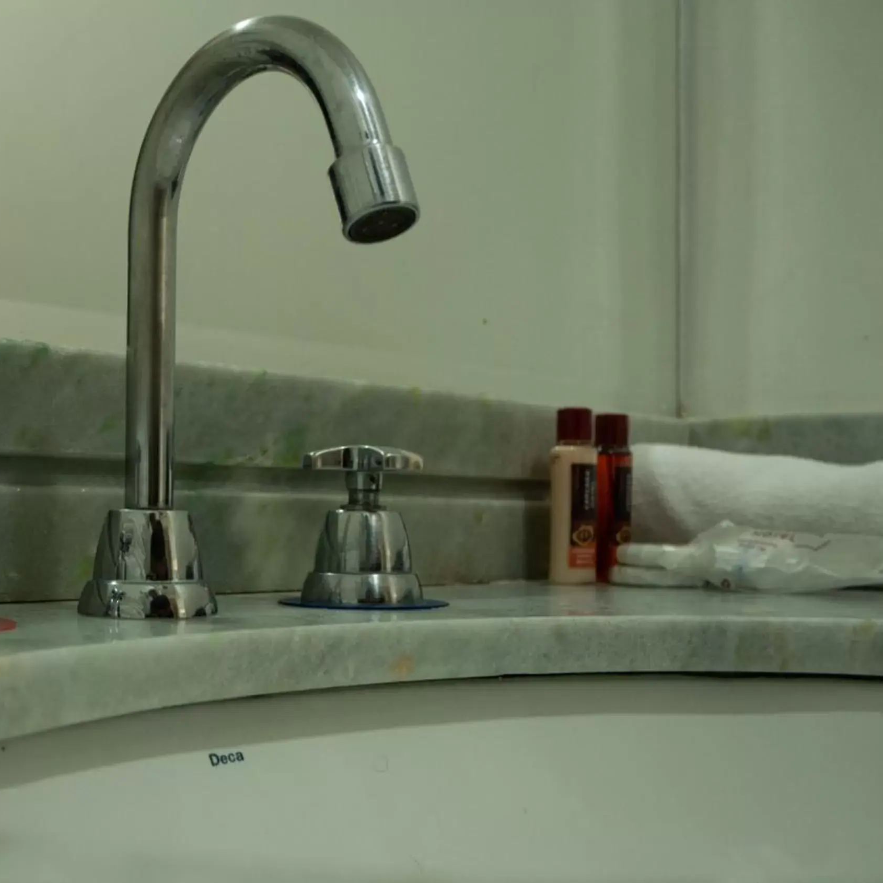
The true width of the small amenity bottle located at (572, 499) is 2.2 cm.
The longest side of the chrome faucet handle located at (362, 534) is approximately 6.6 cm.
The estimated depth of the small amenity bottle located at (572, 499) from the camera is 77.0 cm.
